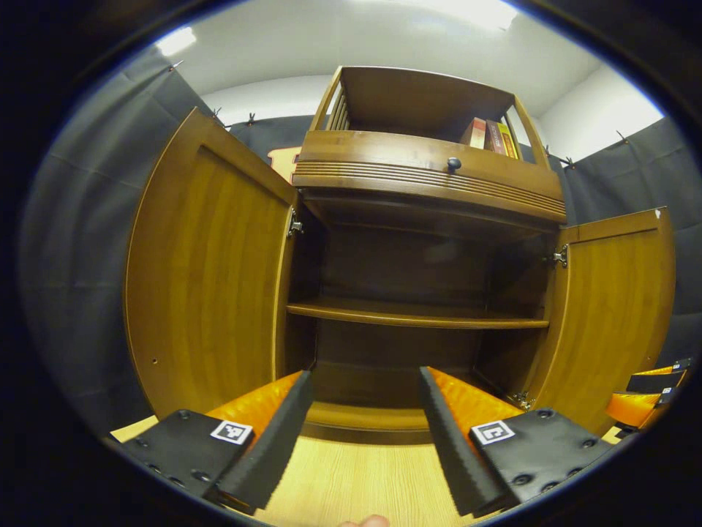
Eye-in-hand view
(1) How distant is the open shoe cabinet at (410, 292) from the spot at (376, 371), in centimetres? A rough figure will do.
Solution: 36 centimetres
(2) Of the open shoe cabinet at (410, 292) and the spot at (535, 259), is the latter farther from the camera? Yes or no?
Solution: No
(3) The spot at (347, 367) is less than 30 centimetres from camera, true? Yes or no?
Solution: No
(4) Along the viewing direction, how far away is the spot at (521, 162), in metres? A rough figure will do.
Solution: 0.37 metres
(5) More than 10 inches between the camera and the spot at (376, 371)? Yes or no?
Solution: Yes
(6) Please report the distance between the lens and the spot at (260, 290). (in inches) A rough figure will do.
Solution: 13 inches
